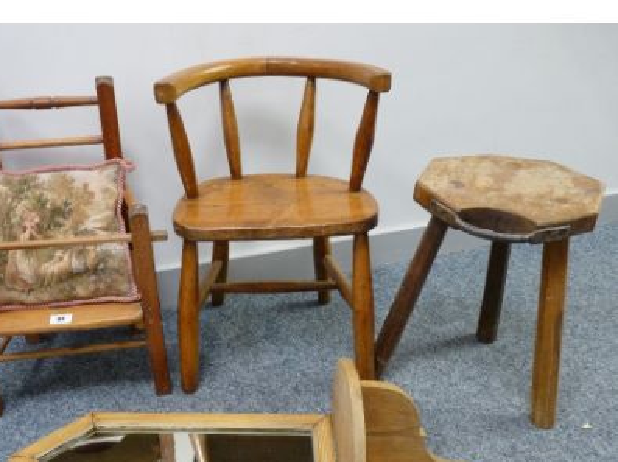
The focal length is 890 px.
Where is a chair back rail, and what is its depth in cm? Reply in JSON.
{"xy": [307, 108], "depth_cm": 154.4}
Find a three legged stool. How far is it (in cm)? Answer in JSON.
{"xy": [503, 221], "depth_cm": 128.1}
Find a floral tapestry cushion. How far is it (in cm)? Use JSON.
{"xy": [50, 221], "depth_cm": 144.9}
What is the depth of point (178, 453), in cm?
137.1
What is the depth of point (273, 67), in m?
1.508
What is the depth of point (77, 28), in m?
1.521
